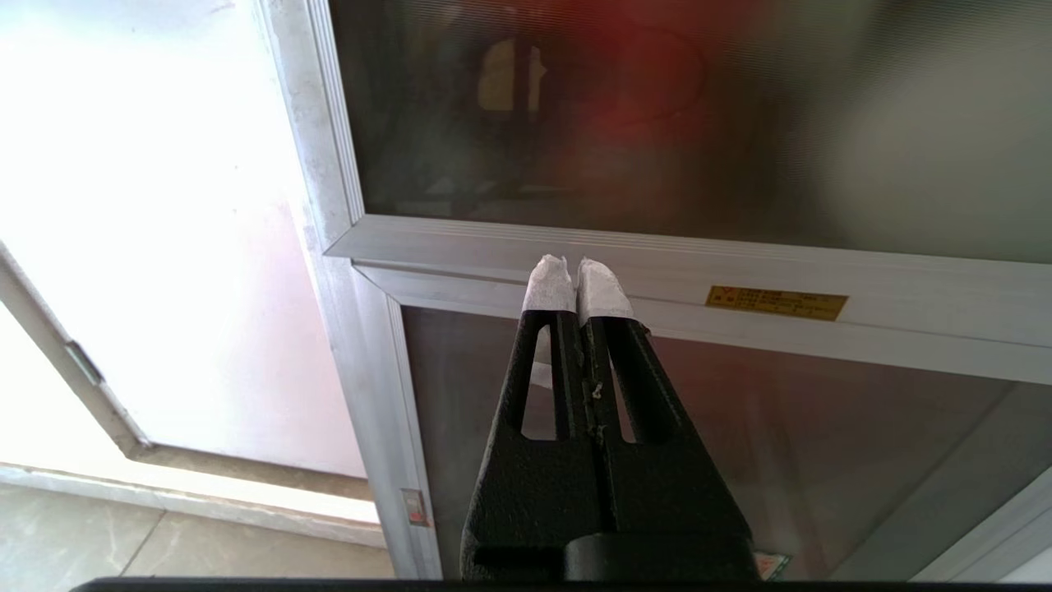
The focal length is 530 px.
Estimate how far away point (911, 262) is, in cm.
33.0
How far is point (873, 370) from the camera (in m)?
0.374
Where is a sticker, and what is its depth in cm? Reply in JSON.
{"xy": [801, 305], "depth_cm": 34.6}
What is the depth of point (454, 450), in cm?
52.9
